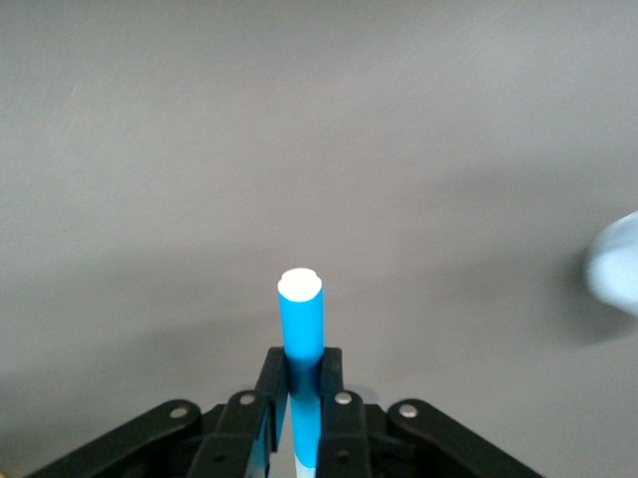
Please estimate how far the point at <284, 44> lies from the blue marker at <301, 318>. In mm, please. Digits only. 215
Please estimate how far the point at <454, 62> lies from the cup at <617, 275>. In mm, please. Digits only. 206
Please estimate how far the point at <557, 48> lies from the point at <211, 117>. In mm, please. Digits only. 260
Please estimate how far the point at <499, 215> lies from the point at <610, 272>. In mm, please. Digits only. 96
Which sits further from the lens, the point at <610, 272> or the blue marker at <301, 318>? point at <610, 272>
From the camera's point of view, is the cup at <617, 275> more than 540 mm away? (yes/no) No
